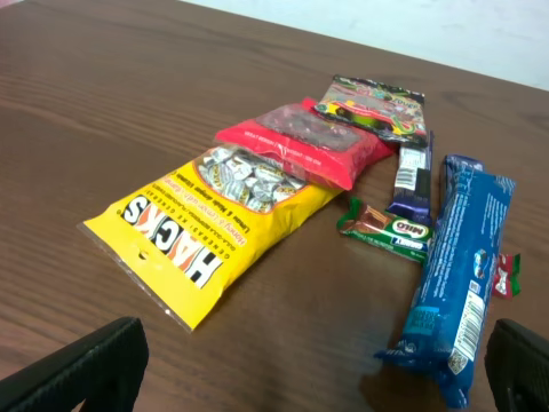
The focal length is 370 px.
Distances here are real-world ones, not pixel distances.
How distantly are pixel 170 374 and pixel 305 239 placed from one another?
13.0 cm

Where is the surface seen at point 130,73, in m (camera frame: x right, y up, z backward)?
(-0.162, 0.151, -0.442)

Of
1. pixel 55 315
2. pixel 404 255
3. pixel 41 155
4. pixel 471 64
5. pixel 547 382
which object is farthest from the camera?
pixel 471 64

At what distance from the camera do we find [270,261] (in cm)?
27.3

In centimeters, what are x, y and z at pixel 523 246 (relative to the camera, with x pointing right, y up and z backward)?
(21.3, -3.5, -29.6)

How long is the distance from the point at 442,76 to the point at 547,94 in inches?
6.34

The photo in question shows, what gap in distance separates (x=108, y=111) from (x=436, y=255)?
33.5 centimetres

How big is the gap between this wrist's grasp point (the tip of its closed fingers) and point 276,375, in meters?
0.139

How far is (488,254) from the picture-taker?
0.731 feet

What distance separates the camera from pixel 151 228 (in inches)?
10.26

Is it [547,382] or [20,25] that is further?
[20,25]

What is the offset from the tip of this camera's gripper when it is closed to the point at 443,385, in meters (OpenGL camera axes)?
(0.085, -0.067, -0.103)

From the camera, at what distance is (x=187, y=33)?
1.738 feet

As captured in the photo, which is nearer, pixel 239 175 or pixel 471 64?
pixel 239 175

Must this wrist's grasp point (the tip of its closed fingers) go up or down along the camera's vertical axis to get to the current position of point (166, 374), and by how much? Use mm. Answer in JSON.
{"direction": "down", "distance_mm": 61}

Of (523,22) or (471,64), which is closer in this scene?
(523,22)

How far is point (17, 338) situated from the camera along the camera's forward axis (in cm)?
22.8

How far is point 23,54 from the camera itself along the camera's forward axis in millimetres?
452

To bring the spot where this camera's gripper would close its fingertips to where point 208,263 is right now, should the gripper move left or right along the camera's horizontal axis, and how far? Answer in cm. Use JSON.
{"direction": "left", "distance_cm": 5.1}

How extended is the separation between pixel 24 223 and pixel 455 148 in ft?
1.304

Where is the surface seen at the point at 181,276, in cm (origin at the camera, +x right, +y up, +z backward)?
(-5.8, -4.4, -24.1)

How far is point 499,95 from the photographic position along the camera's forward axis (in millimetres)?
482

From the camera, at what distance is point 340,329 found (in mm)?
239

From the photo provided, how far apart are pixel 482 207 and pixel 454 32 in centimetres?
40.8

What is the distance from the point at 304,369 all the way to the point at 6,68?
1.457 feet

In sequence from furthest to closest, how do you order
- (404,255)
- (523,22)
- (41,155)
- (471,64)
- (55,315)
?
(471,64)
(523,22)
(41,155)
(404,255)
(55,315)

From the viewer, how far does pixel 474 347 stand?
0.632ft
